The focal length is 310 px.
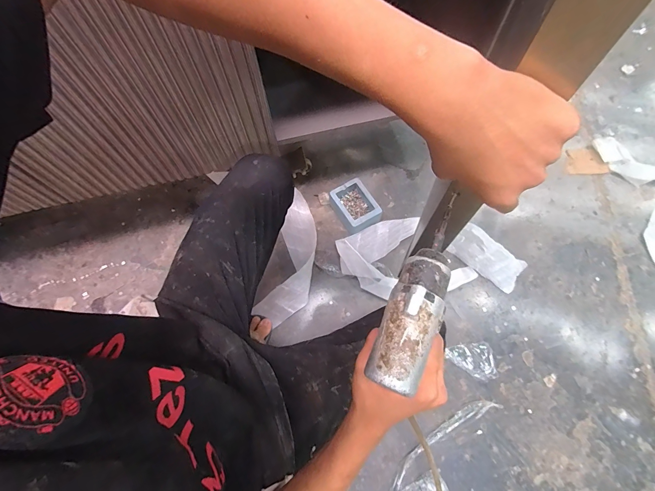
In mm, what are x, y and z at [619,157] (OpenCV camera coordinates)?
(891, -268, 941)

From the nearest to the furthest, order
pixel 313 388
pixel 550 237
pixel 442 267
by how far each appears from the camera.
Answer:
1. pixel 442 267
2. pixel 313 388
3. pixel 550 237

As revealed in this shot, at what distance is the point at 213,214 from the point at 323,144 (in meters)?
0.610

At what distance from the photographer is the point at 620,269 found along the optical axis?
837 millimetres

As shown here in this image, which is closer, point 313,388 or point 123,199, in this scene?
point 313,388

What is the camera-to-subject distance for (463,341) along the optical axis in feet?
2.555

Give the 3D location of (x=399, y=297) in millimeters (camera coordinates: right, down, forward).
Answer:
(63, 46, 271)

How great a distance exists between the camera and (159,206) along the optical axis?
100.3 cm

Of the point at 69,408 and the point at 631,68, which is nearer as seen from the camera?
the point at 69,408

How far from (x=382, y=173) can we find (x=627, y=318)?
0.754 meters

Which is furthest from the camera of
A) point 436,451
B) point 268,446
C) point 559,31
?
point 436,451

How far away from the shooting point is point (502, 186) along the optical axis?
221 mm

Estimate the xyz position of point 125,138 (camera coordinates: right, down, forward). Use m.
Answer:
(-0.382, -0.202, 0.585)

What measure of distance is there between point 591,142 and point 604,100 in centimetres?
22.5

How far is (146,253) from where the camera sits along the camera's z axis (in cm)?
90.0

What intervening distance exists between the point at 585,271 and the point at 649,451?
0.415 metres

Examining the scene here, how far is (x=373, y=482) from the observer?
66.9 centimetres

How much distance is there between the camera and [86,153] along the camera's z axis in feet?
1.920

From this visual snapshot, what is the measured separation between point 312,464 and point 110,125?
0.625m

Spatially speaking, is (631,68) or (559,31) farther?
(631,68)

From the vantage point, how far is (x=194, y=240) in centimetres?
51.9

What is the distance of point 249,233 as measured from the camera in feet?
1.755

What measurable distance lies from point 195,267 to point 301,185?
21.00 inches
